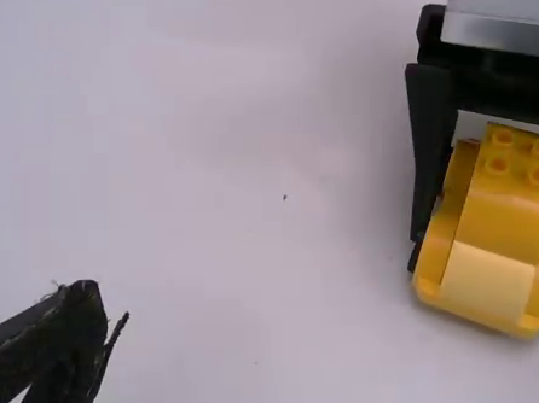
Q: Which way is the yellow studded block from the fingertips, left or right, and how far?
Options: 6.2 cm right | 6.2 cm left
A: 6.2 cm right
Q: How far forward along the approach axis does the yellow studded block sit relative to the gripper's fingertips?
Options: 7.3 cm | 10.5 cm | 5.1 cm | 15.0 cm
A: 7.3 cm
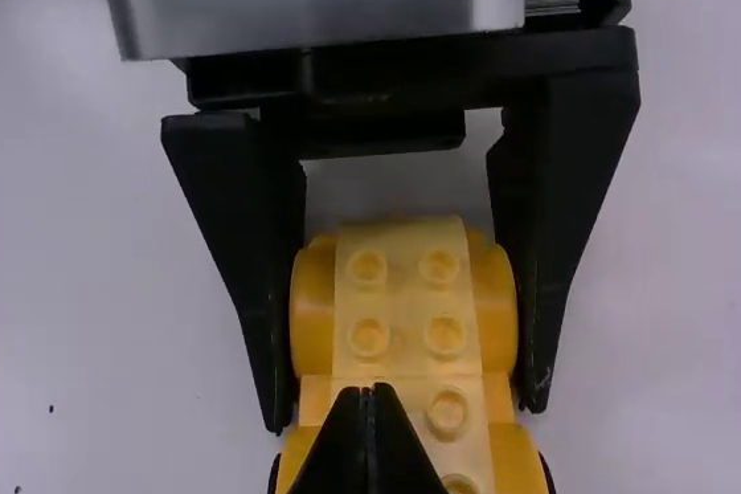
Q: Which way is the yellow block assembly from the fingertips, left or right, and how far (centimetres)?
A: 0.8 cm right
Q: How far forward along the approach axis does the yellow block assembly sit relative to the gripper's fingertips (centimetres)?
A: 2.6 cm
